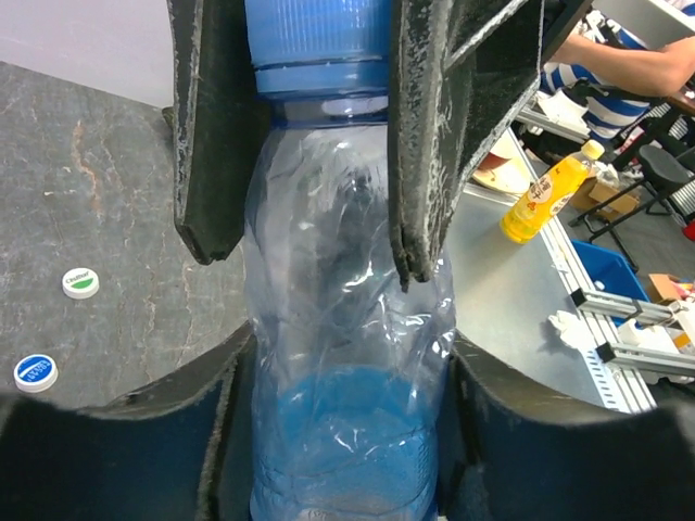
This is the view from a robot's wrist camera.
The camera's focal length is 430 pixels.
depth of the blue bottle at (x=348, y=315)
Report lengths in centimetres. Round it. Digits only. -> 9
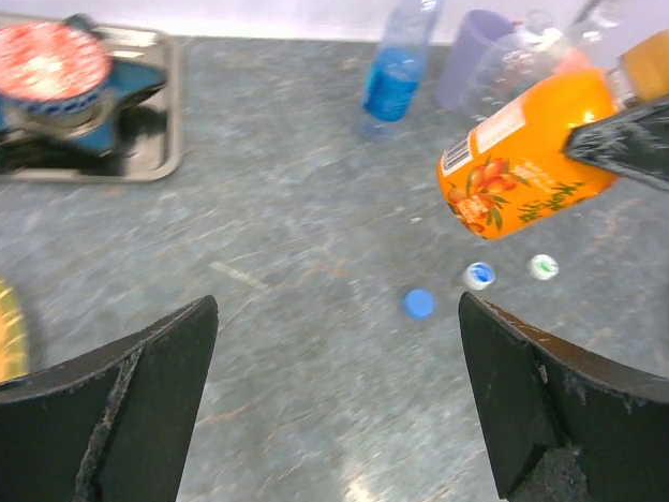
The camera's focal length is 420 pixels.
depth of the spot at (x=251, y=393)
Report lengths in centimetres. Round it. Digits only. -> 38
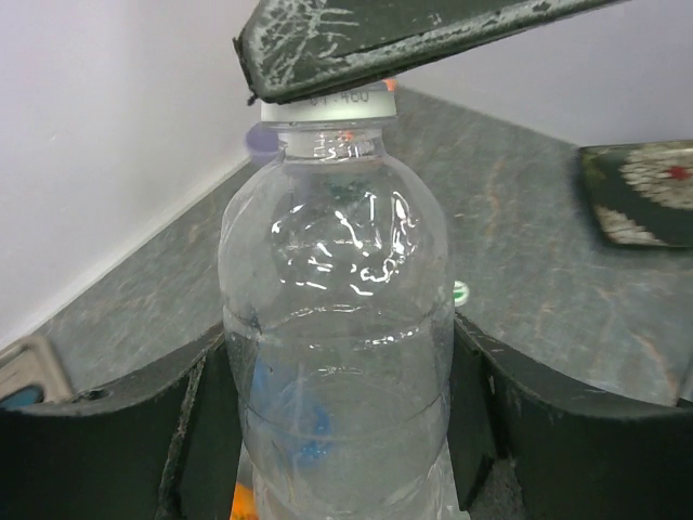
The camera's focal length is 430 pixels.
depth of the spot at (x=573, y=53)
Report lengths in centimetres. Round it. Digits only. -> 64
